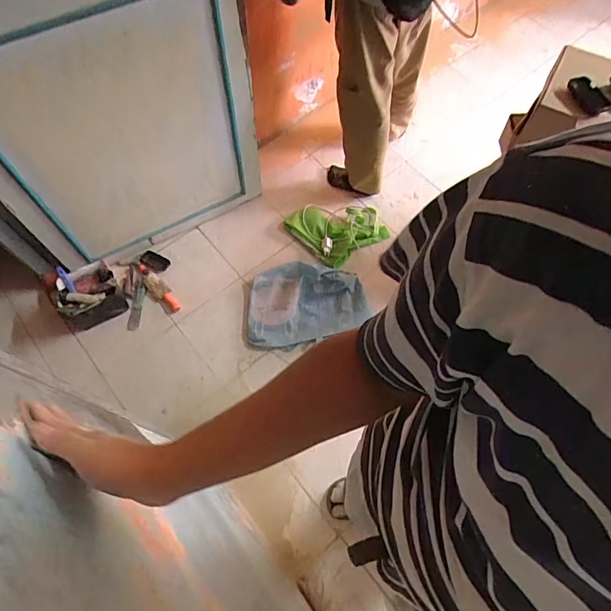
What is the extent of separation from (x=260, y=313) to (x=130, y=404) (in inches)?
21.31

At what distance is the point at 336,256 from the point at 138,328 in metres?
0.781

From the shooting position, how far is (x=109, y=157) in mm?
1385

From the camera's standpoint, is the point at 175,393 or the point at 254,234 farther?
the point at 254,234

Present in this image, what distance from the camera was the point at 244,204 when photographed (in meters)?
1.820

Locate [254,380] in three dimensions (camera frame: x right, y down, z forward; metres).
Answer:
(-0.175, 0.255, 1.489)

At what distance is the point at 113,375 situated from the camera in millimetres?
1525

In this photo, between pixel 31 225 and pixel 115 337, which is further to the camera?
pixel 115 337

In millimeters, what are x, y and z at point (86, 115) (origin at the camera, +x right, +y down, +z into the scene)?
(-619, -537, 1237)

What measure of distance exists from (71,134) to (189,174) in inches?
16.20

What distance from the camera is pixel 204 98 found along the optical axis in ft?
4.390

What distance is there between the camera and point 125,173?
1460 millimetres

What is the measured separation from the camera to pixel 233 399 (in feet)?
4.817

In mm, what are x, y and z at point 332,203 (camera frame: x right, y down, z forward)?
(113, -428, 1830)

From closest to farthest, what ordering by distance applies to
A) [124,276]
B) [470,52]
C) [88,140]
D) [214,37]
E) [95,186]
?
[214,37] → [88,140] → [95,186] → [124,276] → [470,52]

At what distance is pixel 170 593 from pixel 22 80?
120.2 cm

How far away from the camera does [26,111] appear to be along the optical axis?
1.166 metres

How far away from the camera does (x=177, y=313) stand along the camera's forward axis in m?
1.625

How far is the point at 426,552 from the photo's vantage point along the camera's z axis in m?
0.389

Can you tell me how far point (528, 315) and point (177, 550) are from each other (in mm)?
578

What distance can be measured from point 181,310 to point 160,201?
411 mm

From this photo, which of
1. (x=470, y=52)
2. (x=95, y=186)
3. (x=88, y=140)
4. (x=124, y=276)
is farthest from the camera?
(x=470, y=52)

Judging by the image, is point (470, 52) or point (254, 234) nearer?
point (254, 234)
